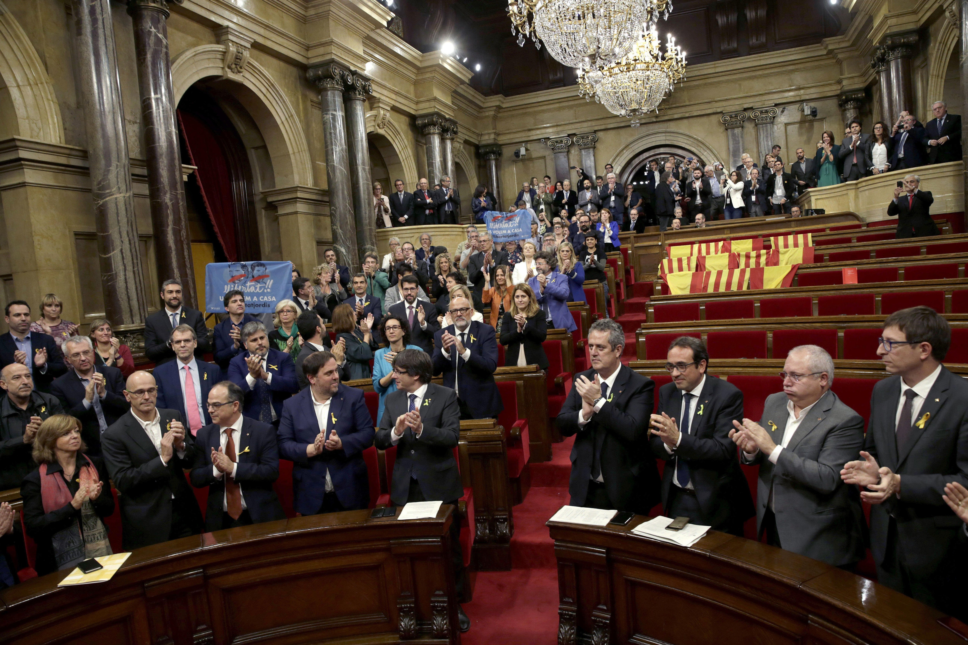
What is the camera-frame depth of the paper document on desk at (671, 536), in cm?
190.8
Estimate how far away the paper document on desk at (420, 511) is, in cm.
227.0
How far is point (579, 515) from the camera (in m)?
2.119
